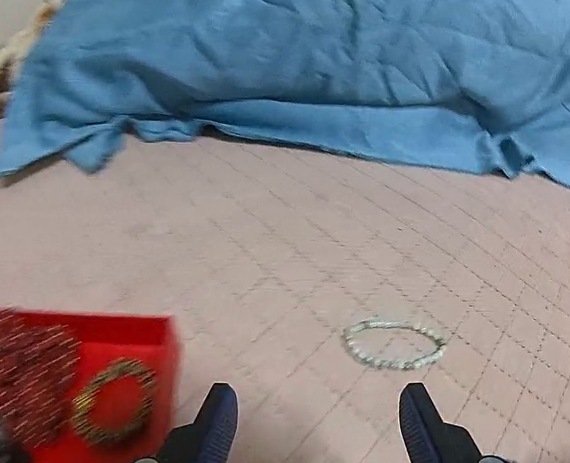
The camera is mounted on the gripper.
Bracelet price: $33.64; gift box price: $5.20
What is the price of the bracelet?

$33.64

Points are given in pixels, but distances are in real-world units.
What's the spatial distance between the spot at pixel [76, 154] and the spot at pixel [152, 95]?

~12.3 cm

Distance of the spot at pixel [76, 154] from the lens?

~42.9 cm

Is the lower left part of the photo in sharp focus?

No, the lower left part looks blurry.

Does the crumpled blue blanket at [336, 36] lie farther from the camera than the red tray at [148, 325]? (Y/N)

Y

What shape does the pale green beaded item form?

A ring

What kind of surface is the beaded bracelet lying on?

A pinkish-beige quilted fabric surface

